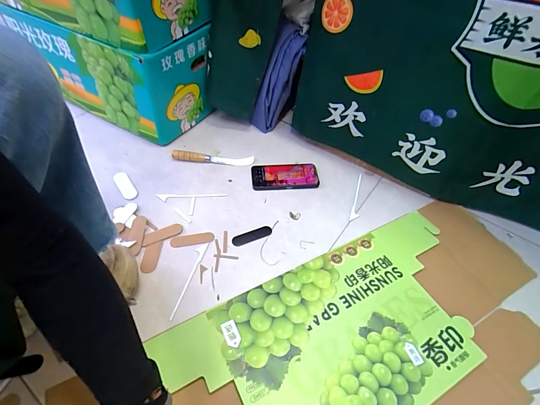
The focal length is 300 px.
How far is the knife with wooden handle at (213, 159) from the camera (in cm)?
75.7
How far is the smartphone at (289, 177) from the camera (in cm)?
73.7
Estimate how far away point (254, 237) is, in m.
0.626
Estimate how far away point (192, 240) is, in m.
0.614
